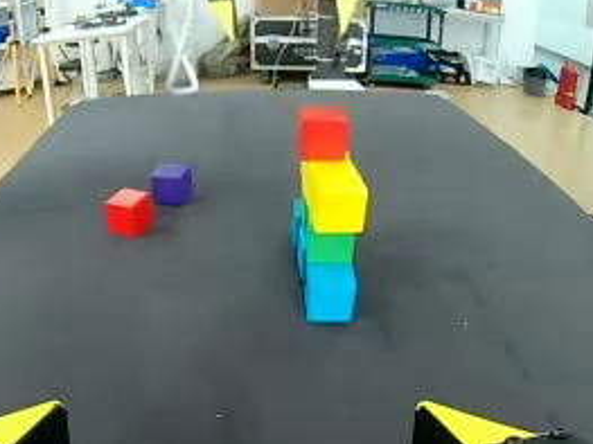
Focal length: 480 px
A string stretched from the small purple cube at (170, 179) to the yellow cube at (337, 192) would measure 21 cm.
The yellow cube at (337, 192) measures 4 cm across.
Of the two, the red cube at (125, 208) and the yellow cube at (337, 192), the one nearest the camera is the yellow cube.
